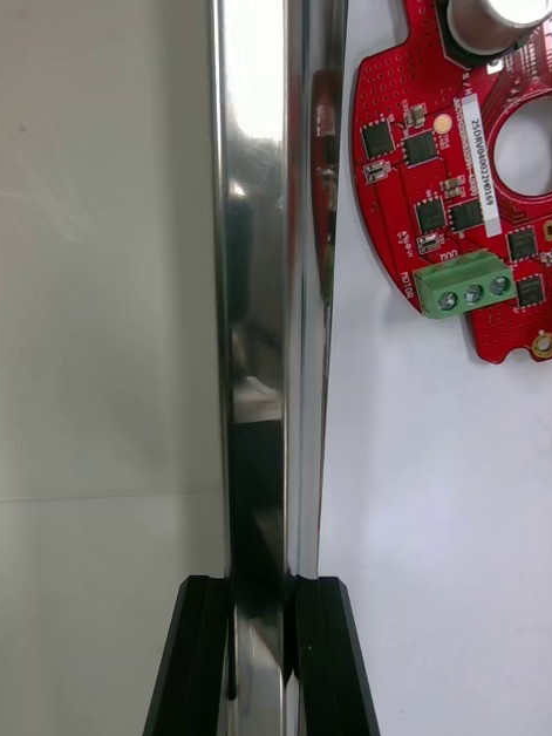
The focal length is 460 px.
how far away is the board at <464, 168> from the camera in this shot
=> Around 4.1 inches
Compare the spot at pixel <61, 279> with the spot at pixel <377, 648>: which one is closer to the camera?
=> The spot at pixel <61, 279>
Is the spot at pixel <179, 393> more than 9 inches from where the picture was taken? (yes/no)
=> No
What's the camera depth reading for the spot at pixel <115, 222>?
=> Around 4.0 inches
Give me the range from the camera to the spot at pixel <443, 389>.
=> Around 4.7 inches
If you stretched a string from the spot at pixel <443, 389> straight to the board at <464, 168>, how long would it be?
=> Around 2.1 inches
